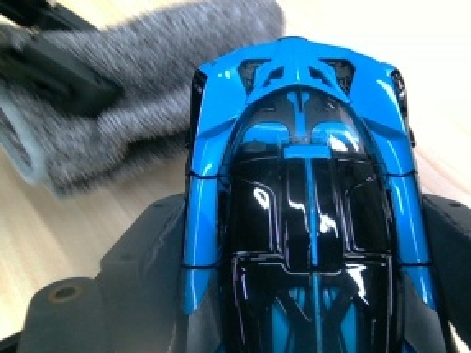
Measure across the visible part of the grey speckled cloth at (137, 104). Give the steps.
Actual size: about 6.3 cm
Edge pixels: (111, 28), (157, 162)
Apparent size = sqrt((157 - 111)^2 + (162 - 28)^2) = 142 px
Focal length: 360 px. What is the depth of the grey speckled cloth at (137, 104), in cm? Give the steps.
Depth = focal length * actual size / apparent size = 360 * 6.3 / 142 = 16.0 cm
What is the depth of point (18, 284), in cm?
18.4
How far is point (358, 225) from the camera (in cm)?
7.8
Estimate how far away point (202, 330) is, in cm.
7.2
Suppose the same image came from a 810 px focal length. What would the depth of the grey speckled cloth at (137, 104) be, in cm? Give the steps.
Depth = focal length * actual size / apparent size = 810 * 6.3 / 142 = 35.9 cm
